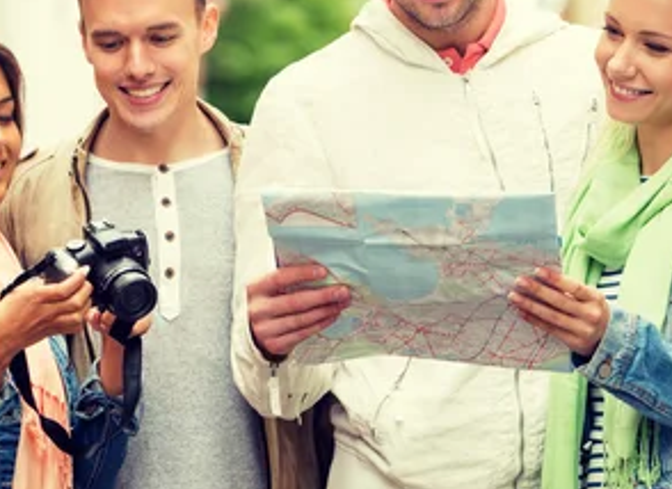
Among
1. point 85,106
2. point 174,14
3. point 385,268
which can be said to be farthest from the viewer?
point 85,106

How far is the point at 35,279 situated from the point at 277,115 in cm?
72

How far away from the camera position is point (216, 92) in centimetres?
4620

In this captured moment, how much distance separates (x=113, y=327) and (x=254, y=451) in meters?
0.48

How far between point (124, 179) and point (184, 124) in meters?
0.15

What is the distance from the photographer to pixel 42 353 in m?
4.33

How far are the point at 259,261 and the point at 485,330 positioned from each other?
0.65 metres

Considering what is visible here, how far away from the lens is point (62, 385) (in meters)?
4.37

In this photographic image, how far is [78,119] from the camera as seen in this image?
32853 millimetres

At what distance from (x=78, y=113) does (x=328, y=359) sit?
29335 mm

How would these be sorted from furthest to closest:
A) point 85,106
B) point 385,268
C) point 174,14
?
1. point 85,106
2. point 174,14
3. point 385,268

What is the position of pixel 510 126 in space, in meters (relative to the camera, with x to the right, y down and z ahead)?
(0.30, -0.20, 4.63)

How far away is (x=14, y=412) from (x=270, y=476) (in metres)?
0.59

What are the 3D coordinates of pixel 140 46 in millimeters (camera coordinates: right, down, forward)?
(-339, -343, 4619)

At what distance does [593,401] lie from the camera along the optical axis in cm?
434

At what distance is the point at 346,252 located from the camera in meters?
3.94

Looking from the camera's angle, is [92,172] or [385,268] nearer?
[385,268]

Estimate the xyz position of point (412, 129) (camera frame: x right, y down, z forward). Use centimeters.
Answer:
(13, -20, 462)

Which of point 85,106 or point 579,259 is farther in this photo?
point 85,106

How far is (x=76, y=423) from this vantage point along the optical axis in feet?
14.4

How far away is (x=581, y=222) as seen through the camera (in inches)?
171

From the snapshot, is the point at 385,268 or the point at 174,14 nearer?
the point at 385,268

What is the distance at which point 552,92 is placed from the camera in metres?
4.66
